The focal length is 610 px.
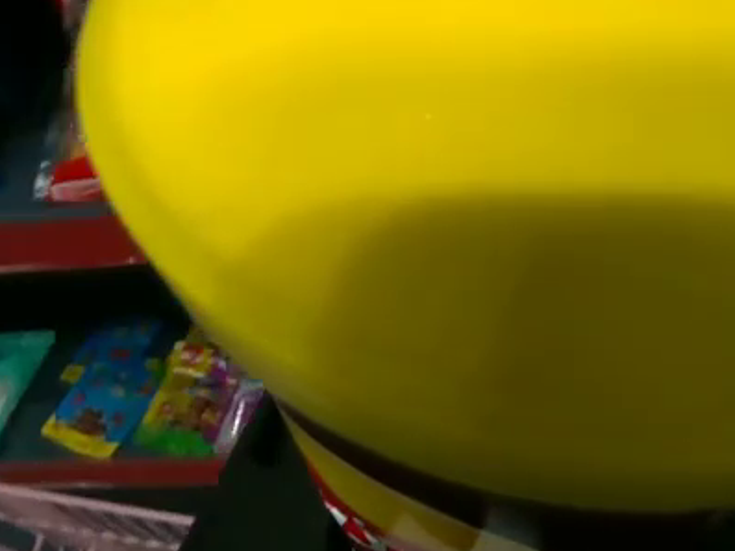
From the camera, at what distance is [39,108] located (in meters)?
0.61

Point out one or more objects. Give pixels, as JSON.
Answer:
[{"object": "yellow lid", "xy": [574, 206]}]

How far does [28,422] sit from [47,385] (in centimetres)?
6.0

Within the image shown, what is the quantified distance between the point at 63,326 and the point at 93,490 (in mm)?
273

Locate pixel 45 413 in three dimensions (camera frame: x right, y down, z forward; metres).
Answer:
(-0.432, 0.188, 0.851)

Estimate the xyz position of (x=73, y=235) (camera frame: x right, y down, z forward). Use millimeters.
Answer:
(-229, -31, 500)

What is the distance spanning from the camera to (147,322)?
0.94 meters

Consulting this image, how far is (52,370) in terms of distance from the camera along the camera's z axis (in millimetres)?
904

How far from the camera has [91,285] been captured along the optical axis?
0.97 metres

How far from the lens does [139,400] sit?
832 mm

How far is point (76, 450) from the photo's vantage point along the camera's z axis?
0.79m

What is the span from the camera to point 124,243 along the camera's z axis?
0.49m

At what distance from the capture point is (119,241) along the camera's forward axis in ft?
1.61

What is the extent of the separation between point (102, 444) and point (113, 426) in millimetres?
27
